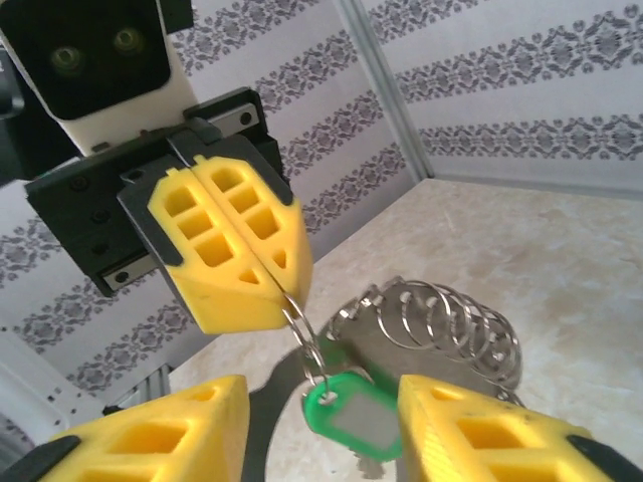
Could you estimate how far pixel column 325, row 466 is from the camera? I need it in millimetres.
439 mm
In the actual world, pixel column 78, row 125 is how far from pixel column 526, row 15? I need it in millimetres.
619 mm
I'm checking: pixel column 78, row 125 further than 66 mm from the camera? Yes or no?
yes
